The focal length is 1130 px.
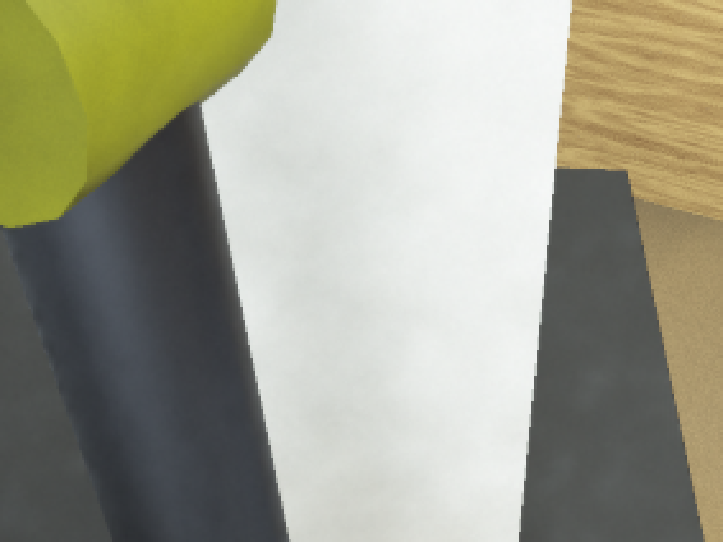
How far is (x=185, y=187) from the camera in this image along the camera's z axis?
12.50 inches

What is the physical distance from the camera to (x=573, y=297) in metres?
1.232

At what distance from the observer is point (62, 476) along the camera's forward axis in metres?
1.042

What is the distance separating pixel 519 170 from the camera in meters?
0.572

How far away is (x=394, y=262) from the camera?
0.593 meters

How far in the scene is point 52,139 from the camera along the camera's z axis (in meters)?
0.272

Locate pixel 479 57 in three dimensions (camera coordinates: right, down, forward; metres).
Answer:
(0.055, -0.098, 0.532)

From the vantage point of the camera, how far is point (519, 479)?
2.336 feet

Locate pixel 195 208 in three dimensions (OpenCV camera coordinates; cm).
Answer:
(-4.5, -1.7, 32.3)

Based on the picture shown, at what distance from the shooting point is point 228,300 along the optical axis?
348 millimetres

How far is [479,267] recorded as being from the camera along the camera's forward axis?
23.79 inches
